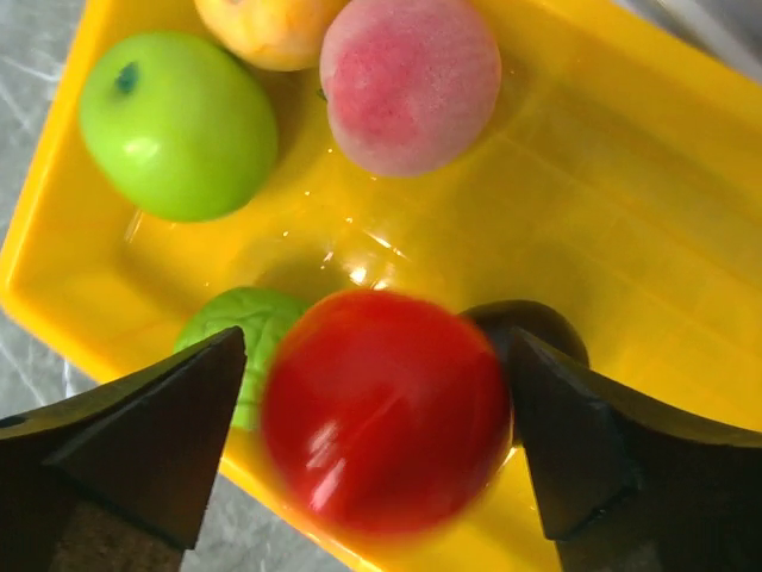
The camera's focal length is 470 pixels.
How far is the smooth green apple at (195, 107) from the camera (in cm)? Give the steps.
True size: about 7.2 cm
Opposite edges: (115, 188), (239, 64)
Size in the image = sqrt((239 - 115)^2 + (188 - 64)^2) = 175 px
Distance from the camera = focal length * true size / size in the image = 470 * 7.2 / 175 = 19.3 cm
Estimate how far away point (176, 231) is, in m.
0.268
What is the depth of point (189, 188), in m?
0.189
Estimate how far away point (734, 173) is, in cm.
19.4
